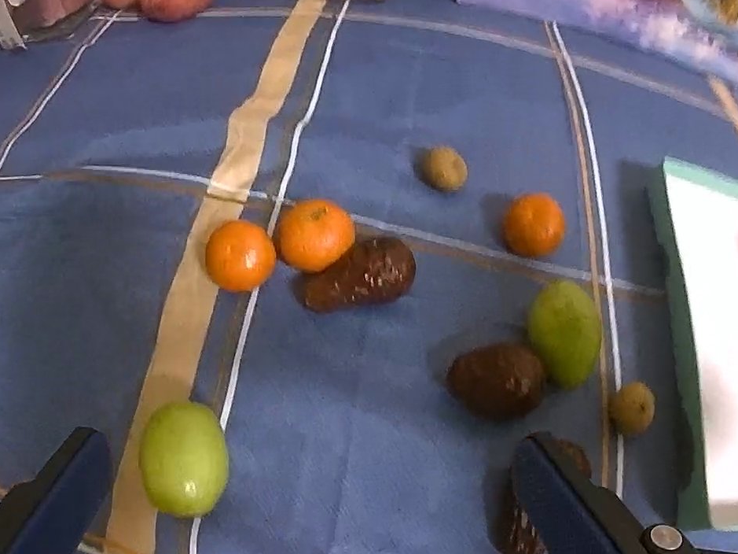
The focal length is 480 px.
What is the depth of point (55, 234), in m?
0.277
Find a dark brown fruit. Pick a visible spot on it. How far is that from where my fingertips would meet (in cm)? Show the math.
Where the fingertips would meet: pixel (306, 414), depth ~ 13.1 cm
Dark brown fruit: pixel (376, 270), depth ~ 22.6 cm
Ahead = object depth - fingertip depth = 22.6 - 13.1 = 9.5 cm
Right of the fingertips ~ 3.3 cm
Down from the fingertips ~ -4.3 cm
Straight-line distance = sqrt(ahead**2 + right**2 + down**2) = sqrt(9.5**2 + 3.3**2 + (-4.3)**2) = 10.9 cm
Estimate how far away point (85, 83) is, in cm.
35.8
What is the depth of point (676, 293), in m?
0.218
